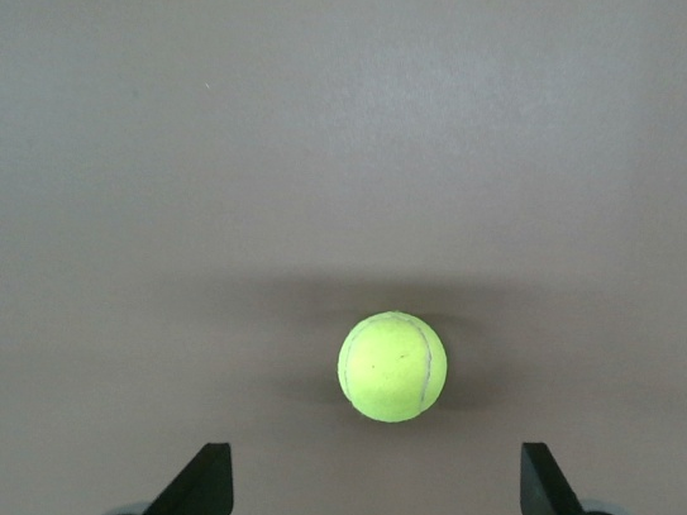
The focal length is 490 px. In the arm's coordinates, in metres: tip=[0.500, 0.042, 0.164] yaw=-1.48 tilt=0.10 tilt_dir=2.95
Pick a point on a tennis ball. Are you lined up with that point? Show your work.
Tennis ball: at (392, 366)
Spot straight below the gripper: (396, 337)
Error right in the picture ≈ -0.001 m
Error up in the picture ≈ -0.015 m
Picture right, in the arm's axes = (cos(yaw), sin(yaw)) = (cos(-1.48), sin(-1.48)) = (0.091, -0.996)
Picture up, in the arm's axes = (-sin(yaw), cos(yaw)) = (0.996, 0.091)
Move = error right · picture right + error up · picture up = -0.001 · (0.091, -0.996) + (-0.015) · (0.996, 0.091) = (-0.015, 0.000) m
Target = tip + move = (0.500, 0.042) + (-0.015, 0.000) = (0.485, 0.042) m
Length of the move = √((-0.015)² + 0.000²) = 0.015 m
Lined up (within 0.02 m)? 0.015 < 0.02, so yes
